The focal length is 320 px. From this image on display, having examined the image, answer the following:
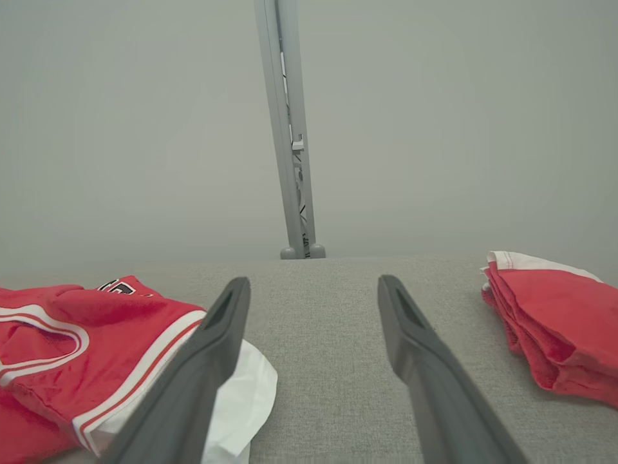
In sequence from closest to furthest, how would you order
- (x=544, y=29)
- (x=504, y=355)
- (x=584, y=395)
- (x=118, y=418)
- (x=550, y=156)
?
(x=118, y=418), (x=584, y=395), (x=504, y=355), (x=544, y=29), (x=550, y=156)

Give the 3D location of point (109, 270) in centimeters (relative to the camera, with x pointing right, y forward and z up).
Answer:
(-32.6, 51.5, -6.3)

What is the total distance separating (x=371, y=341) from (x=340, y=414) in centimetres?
8.4

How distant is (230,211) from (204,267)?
0.30m

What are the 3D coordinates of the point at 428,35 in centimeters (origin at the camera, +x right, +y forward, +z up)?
(21.6, 60.0, 35.6)

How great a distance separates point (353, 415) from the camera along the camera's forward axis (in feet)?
0.77

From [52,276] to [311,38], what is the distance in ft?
2.04

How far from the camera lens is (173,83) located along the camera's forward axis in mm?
661

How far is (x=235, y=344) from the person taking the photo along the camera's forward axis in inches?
3.32

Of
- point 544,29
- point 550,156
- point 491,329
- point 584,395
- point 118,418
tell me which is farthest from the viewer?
point 550,156

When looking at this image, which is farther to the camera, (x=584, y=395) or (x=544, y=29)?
(x=544, y=29)

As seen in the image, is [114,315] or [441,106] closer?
[114,315]

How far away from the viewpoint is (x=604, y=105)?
618 millimetres

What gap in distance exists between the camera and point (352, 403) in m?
0.24

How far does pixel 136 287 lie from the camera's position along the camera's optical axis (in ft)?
1.09

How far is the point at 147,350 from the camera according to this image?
0.23 m

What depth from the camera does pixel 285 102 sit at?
672mm

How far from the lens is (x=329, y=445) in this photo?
21.6cm

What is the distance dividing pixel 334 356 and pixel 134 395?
0.16 metres

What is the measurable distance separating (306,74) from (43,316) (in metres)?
0.58

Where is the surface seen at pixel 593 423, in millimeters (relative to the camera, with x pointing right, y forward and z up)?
(209, 214, -140)

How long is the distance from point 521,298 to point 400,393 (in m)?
0.14

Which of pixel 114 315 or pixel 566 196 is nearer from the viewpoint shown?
pixel 114 315
